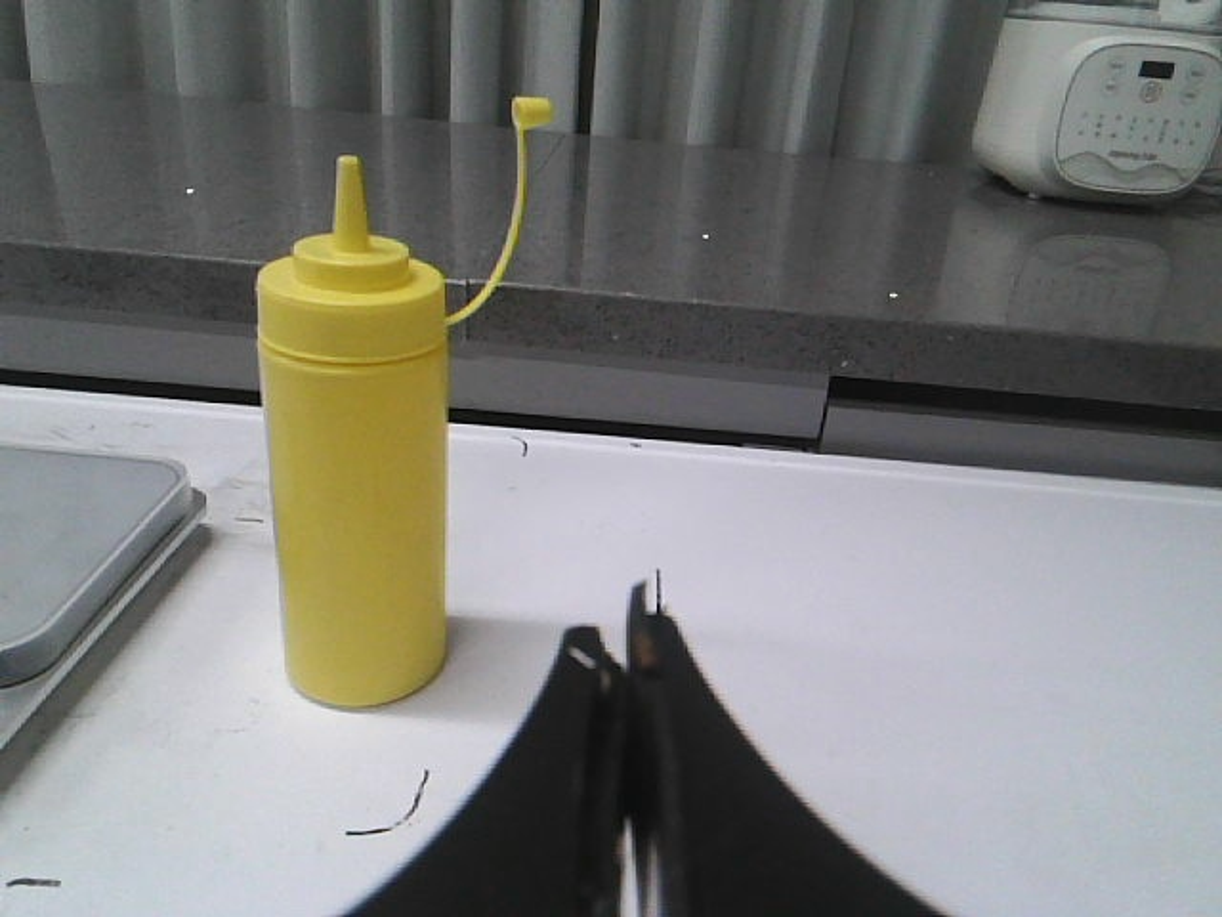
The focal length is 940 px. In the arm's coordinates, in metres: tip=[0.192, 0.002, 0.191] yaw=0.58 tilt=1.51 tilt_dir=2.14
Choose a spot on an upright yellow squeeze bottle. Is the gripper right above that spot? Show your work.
Upright yellow squeeze bottle: at (363, 497)
Going straight down, the gripper lands: below the image
Gap right in the image: about -0.084 m
Gap up in the image: about 0.193 m
Image right, in the arm's axes = (cos(yaw), sin(yaw)) = (cos(0.58), sin(0.58)) = (0.836, 0.548)
Image up, in the arm's axes = (-sin(yaw), cos(yaw)) = (-0.548, 0.836)
Move = gap right * image right + gap up * image up = -0.084 * (0.836, 0.548) + 0.193 * (-0.548, 0.836) = (-0.176, 0.115) m
Goal = tip + move = (0.192, 0.002) + (-0.176, 0.115) = (0.016, 0.117) m
Distance to move = sqrt((-0.176)^2 + 0.115^2) = 0.210 m
Lined up (within 0.02 m)? 0.210 >= 0.02, so no
